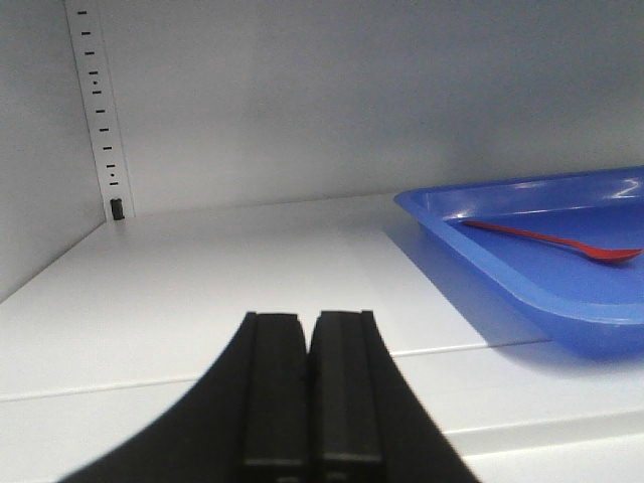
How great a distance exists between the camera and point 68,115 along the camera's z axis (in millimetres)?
491

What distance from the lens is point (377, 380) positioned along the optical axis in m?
0.09

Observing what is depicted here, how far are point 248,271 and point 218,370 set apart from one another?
0.911 ft

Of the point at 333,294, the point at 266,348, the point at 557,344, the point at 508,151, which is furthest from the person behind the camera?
the point at 508,151

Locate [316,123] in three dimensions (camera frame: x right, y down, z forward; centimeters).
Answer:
(0.6, -10.9, 56.5)

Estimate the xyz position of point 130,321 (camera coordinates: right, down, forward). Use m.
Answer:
(-0.108, 0.061, 0.297)

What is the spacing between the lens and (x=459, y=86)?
569 millimetres

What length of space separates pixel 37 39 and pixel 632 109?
0.64 meters

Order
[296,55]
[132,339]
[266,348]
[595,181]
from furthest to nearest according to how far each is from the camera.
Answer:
[296,55] → [595,181] → [132,339] → [266,348]

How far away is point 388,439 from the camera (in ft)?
0.25

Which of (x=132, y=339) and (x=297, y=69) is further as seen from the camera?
(x=297, y=69)

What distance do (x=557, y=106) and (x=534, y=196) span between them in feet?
0.68

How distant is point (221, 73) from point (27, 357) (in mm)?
367

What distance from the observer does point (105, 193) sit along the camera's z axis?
0.55 meters

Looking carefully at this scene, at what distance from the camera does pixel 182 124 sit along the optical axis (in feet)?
1.81

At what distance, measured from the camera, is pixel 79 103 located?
52.1cm

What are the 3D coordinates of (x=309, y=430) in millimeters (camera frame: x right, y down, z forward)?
(0, 32, 76)

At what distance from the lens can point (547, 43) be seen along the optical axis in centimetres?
56.7

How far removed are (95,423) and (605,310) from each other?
211 mm

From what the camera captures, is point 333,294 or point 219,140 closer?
point 333,294

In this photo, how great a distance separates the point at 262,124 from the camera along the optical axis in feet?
1.83

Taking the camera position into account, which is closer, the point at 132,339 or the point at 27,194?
the point at 132,339

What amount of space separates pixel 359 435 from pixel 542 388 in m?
0.16
